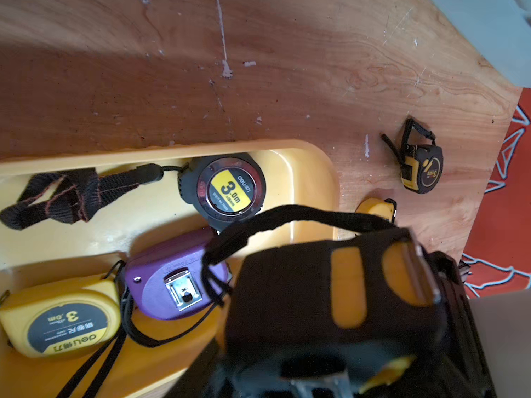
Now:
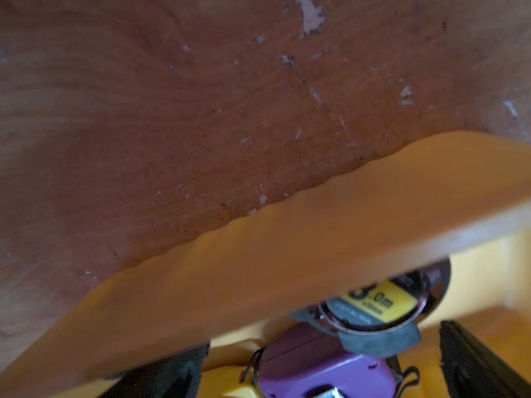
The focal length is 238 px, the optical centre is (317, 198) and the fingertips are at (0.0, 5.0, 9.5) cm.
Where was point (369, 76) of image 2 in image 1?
[245, 105]
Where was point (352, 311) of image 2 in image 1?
[220, 200]
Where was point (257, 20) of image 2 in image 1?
[202, 60]
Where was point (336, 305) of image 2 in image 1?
[213, 194]
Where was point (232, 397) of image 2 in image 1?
[90, 290]
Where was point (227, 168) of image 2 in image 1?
[155, 117]
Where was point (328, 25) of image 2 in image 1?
[233, 78]
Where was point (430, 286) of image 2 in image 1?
[255, 197]
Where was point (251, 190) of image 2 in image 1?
[166, 136]
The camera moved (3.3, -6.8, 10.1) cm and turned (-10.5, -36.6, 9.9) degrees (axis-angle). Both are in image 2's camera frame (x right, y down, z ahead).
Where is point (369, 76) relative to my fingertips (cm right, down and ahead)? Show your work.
Same point in image 1: (245, 105)
Lens distortion: small, but non-square pixels can throw off triangulation
Depth ≈ 8.8 cm
Right of the camera ≈ 1.9 cm
Down from the camera ≈ -4.2 cm
Offset = (right, down, depth) - fingertips = (1.9, -4.2, 8.8) - (0.0, 5.0, 9.5) = (1.9, -9.2, -0.7) cm
If I closed now, would that point be between the fingertips? no
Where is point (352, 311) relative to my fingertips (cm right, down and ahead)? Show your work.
Same point in image 1: (220, 200)
Lens distortion: small
Without the rotation = (220, 200) rotated by (10.5, 36.6, -9.9) degrees = (376, 158)
Disparity in y = 158 - 311 = -153 px
Pixels from centre = 158 - 198 = -40 px
Depth = (focal length * move down - pixels from centre * move ahead) / disparity = (238 * (-6.8) - (-40) * 10.1) / (-153) = (-1618.4 - (-404)) / (-153) = -1214.4 / (-153) = 7.9 cm
Right of the camera ≈ 1.2 cm
Down from the camera ≈ 3.5 cm
Offset = (right, down, depth) - fingertips = (1.2, 3.5, 7.9) - (0.0, 5.0, 9.5) = (1.2, -1.5, -1.6) cm
If I closed now, would that point be between the fingertips? no
